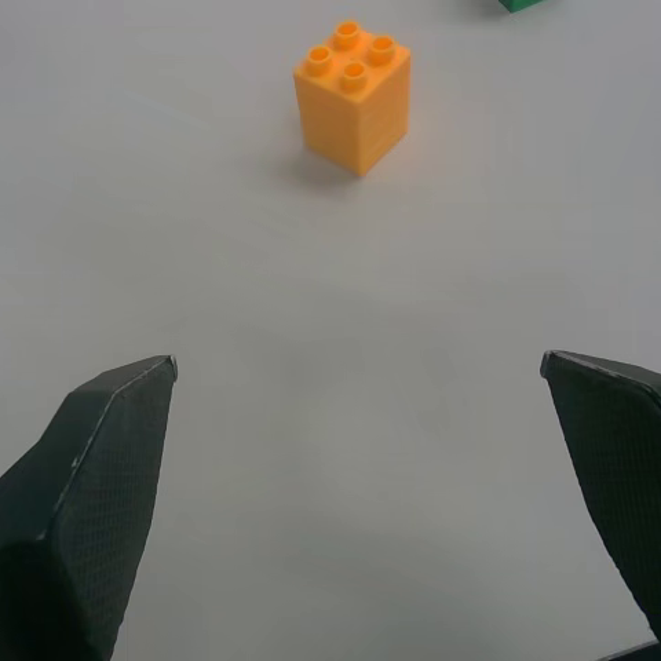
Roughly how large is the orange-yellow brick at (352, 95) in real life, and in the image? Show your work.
Actual span ≈ 4.4 cm
Endpoints: (321, 153), (384, 36)
Span in pixels = √((384 - 321)² + (153 - 36)²) = 133 px
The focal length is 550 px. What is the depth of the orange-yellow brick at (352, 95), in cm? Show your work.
Distance = focal length × actual span / span in pixels = 550 × 4.4 / 133 = 18.2 cm
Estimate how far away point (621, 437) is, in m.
0.076
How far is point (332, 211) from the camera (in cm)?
19.7
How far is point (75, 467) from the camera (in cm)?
6.1
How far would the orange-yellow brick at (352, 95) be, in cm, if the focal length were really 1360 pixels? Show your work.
Distance = focal length × actual span / span in pixels = 1360 × 4.4 / 133 = 45.0 cm
